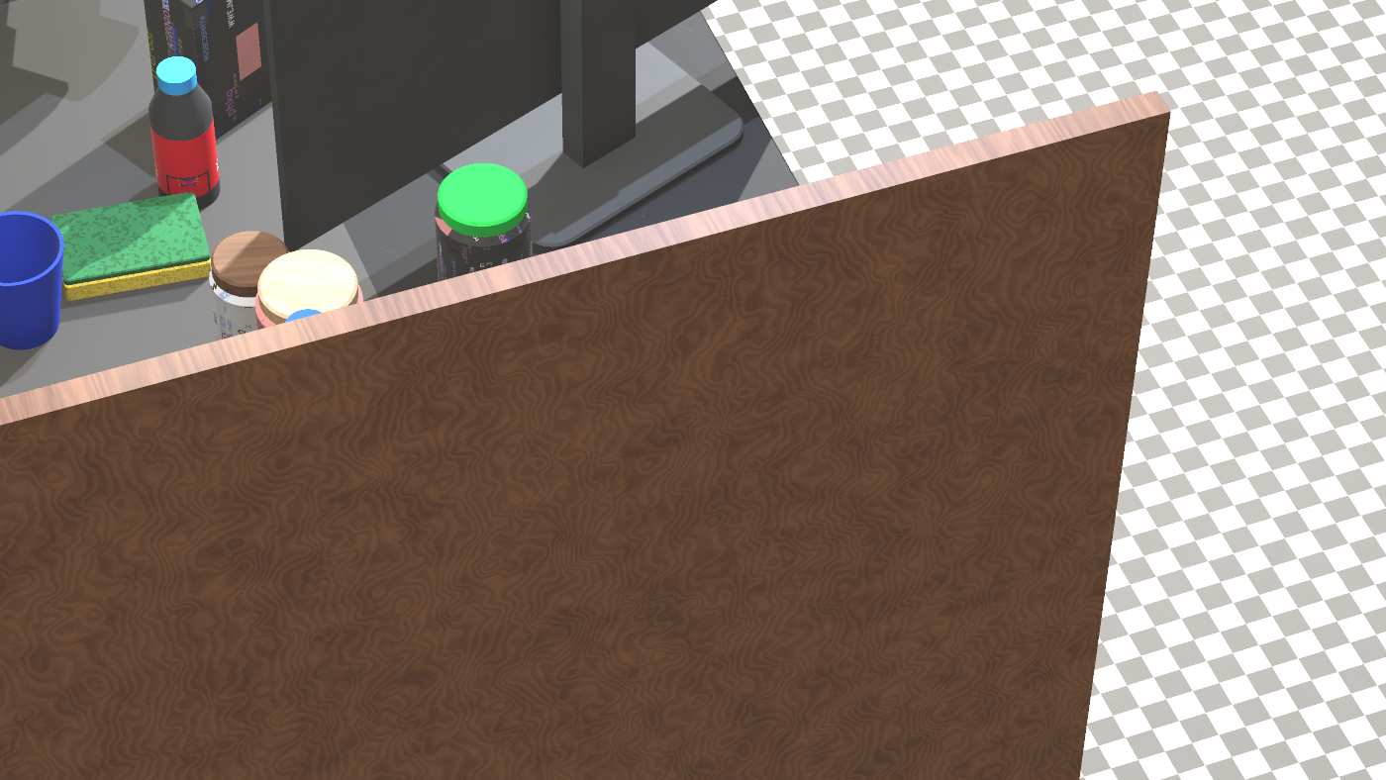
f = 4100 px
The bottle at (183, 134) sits 3.2 m from the camera.
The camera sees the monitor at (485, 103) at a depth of 3.2 m.
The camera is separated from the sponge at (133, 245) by 3.2 m.
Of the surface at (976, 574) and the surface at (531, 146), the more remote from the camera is the surface at (531, 146).
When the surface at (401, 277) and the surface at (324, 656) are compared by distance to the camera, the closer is the surface at (324, 656).
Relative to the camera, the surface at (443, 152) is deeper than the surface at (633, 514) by 0.6 m.
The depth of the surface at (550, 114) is 3.3 m.
